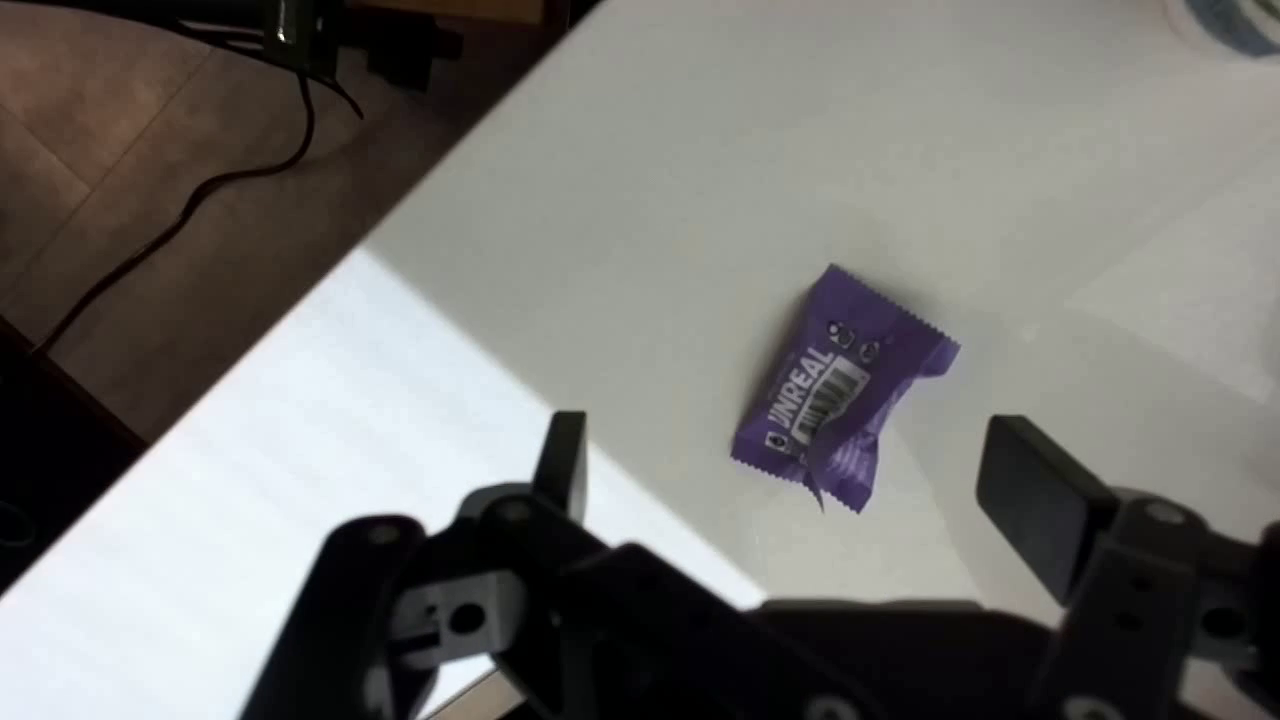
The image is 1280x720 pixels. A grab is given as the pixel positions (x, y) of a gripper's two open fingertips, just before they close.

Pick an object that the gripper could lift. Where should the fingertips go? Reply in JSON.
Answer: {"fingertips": [[781, 495], [926, 293]]}

